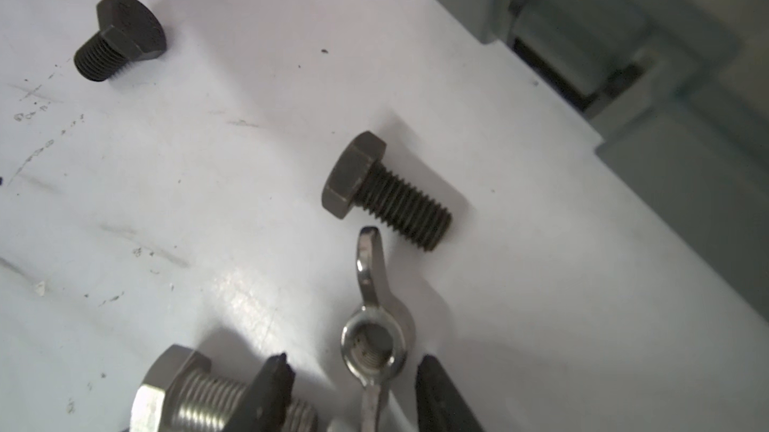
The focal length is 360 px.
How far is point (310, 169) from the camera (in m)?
0.12
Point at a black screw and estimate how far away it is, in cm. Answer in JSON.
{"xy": [127, 40], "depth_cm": 12.9}
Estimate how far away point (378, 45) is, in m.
0.12
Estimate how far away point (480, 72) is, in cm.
10.8
